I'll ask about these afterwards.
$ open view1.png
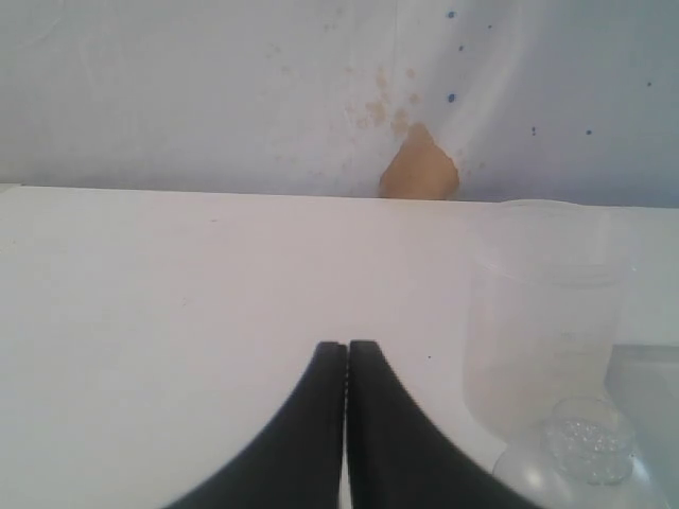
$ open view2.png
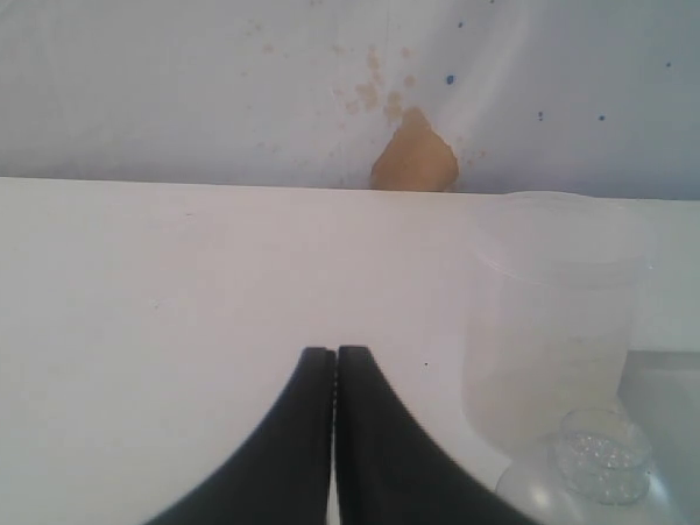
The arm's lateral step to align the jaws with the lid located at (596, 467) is 12.7 centimetres to the right.
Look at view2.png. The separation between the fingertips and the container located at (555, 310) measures 20.9 centimetres.
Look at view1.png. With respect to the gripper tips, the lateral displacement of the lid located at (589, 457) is 12.8 centimetres to the right.
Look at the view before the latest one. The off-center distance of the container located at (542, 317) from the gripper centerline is 11.4 centimetres to the right.
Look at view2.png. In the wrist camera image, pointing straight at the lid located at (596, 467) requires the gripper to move down.
